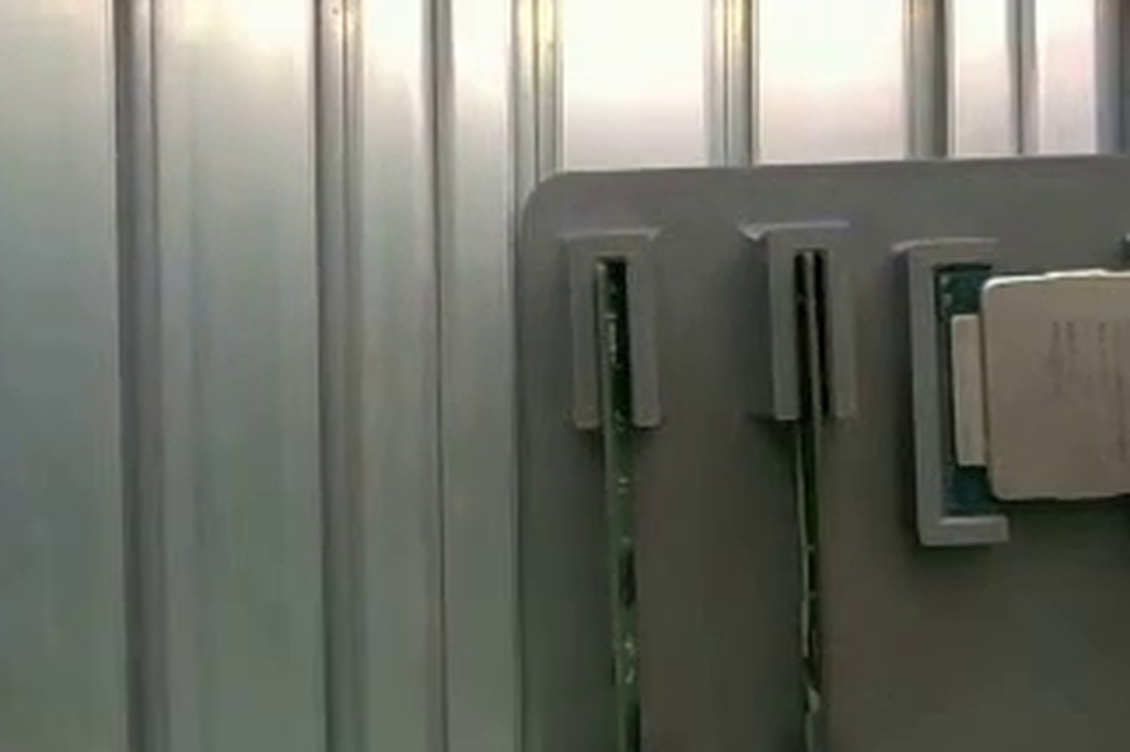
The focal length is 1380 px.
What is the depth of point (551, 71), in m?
0.28
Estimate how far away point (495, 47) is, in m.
0.28
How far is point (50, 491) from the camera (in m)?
0.27
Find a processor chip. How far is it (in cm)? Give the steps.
Position in the image: (1086, 421)
Endpoints: (1079, 272), (1090, 499)
Span in pixels = √((1090 - 1079)² + (499 - 272)²) = 227 px
Real span ≈ 4.3 cm
Depth = focal length × real span / span in pixels = 1380 × 4.3 / 227 = 26.1 cm
